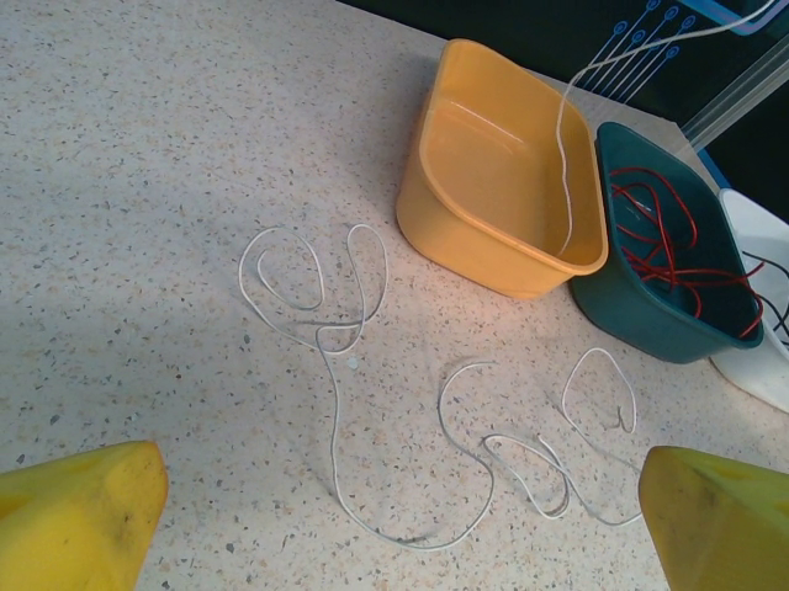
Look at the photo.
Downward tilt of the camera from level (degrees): 49
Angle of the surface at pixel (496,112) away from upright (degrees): 11
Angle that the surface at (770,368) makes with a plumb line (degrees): 13
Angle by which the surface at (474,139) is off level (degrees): 2
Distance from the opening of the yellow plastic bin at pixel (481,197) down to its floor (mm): 63
